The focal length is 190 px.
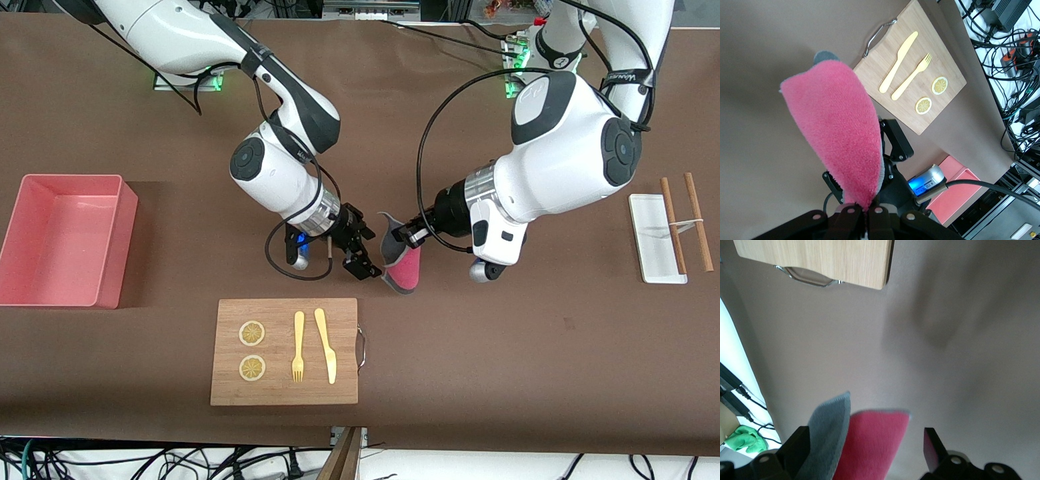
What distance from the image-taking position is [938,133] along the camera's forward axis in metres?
0.71

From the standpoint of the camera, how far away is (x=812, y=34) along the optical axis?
392mm

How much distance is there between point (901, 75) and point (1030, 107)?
2.386ft

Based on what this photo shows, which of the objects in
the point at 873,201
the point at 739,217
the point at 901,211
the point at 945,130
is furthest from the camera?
the point at 945,130

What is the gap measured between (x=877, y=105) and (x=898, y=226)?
44.1cm

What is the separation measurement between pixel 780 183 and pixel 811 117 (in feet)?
1.63

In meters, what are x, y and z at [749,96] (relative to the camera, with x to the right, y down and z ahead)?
(-0.276, -0.054, 0.401)

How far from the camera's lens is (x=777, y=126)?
17.99 inches

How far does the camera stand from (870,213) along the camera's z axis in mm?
114

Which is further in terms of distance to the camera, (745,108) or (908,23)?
(908,23)

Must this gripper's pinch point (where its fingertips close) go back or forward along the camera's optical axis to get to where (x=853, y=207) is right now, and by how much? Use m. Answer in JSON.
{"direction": "back", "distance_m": 0.044}

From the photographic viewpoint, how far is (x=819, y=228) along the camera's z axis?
0.10m

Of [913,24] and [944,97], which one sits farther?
[944,97]

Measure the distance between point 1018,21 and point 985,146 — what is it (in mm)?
533

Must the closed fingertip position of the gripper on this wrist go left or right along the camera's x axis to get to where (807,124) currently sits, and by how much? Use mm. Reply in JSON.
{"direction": "left", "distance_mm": 42}

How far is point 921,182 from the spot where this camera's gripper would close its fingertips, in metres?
0.15

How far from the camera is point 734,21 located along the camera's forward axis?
33.5cm

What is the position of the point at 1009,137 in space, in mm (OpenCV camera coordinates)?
(644, 76, 966)

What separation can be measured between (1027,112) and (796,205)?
1.04 meters

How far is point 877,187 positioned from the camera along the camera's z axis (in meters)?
0.13

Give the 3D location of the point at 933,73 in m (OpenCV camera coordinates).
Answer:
(0.150, -0.141, 0.556)

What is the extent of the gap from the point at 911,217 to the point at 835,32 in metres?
0.40

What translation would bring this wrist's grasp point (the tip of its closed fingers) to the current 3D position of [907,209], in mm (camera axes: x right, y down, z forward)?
(46, 58, 102)

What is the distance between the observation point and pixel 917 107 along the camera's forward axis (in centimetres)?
59.2

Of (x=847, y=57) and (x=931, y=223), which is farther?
(x=847, y=57)

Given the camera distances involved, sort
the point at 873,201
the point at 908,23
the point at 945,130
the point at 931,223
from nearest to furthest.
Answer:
the point at 931,223, the point at 873,201, the point at 908,23, the point at 945,130

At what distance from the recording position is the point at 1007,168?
3.775ft
